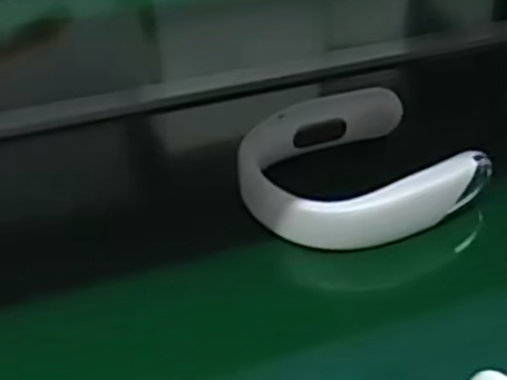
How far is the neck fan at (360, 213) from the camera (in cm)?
71.9
